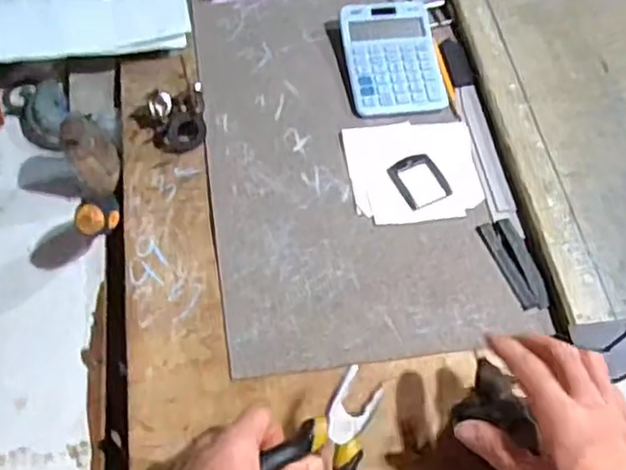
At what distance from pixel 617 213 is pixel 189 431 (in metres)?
0.427

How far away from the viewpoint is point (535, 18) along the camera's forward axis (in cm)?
74.0

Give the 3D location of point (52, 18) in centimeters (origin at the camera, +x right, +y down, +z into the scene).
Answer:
(-27.1, -22.5, 69.7)

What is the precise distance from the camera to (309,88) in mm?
701

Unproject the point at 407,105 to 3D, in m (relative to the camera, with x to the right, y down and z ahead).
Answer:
(0.097, -0.132, 0.683)

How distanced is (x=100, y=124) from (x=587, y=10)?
54.8 centimetres

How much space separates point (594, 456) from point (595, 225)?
27.6cm

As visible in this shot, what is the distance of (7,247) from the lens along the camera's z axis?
632 millimetres

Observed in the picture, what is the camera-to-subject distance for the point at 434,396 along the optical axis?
0.545 m

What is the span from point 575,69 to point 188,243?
44.1 cm

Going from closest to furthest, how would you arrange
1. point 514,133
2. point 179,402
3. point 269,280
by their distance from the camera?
point 179,402 < point 269,280 < point 514,133

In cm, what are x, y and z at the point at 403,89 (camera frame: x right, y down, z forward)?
(9.3, -15.1, 69.1)

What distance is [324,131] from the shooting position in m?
0.671

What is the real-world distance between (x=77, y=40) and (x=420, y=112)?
361 millimetres

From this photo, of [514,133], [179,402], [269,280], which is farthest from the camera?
[514,133]

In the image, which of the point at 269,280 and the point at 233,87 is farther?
the point at 233,87

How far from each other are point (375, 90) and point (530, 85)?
6.33 inches

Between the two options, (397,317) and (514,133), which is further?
(514,133)

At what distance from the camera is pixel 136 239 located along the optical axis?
1.979 ft

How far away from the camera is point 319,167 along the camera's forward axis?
2.127 feet

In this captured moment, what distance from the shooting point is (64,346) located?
1.914ft

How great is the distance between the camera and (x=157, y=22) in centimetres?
69.6

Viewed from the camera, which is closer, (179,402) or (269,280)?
(179,402)
